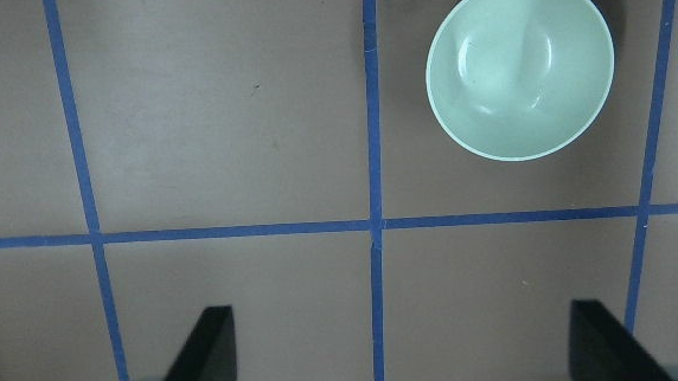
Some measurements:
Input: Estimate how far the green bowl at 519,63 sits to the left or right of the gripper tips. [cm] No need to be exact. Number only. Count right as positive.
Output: +12
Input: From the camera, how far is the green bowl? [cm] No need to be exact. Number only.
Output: 44
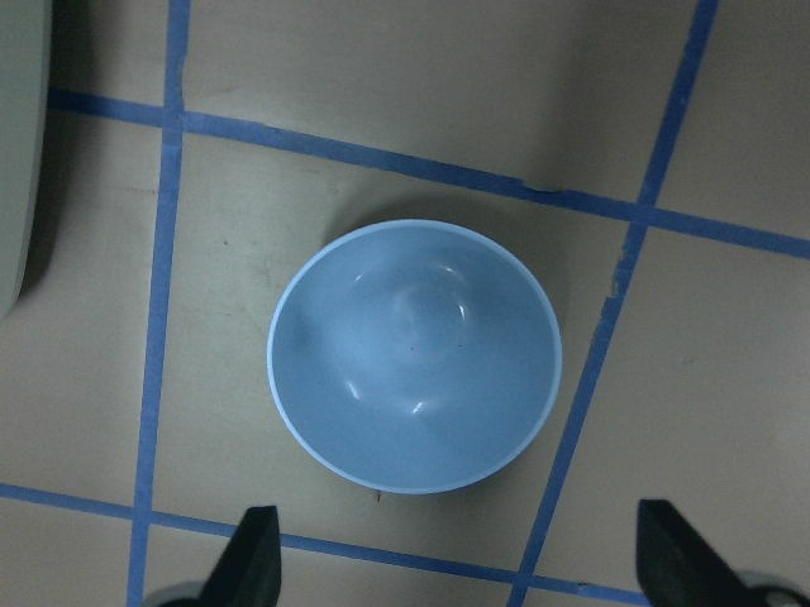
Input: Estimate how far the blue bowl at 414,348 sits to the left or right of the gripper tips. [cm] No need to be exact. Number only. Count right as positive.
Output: -1
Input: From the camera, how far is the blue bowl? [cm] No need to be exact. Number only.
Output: 32
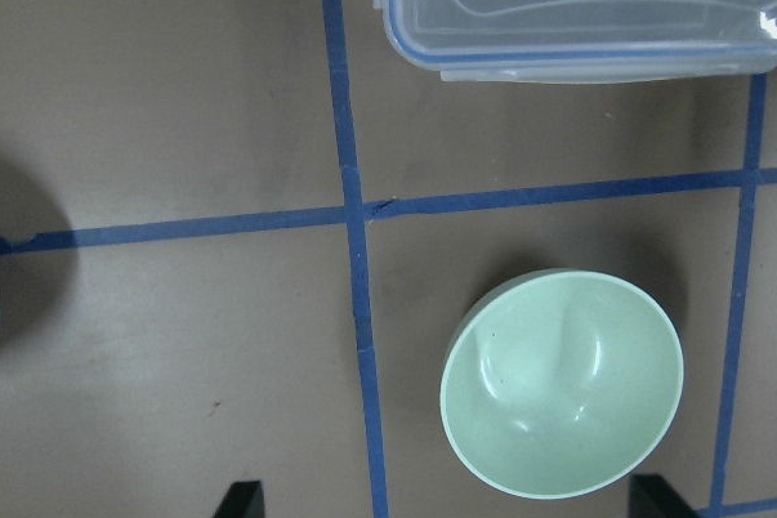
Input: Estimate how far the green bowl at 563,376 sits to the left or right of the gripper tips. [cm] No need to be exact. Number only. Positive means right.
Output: +9
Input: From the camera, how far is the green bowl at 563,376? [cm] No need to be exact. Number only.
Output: 37
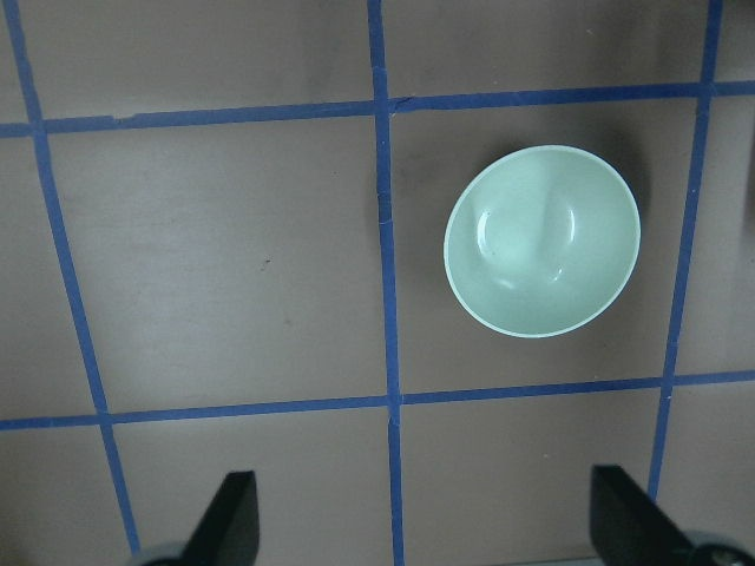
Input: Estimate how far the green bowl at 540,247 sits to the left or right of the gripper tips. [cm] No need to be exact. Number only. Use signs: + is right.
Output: +11
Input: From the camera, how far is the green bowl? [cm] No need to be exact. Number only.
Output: 42
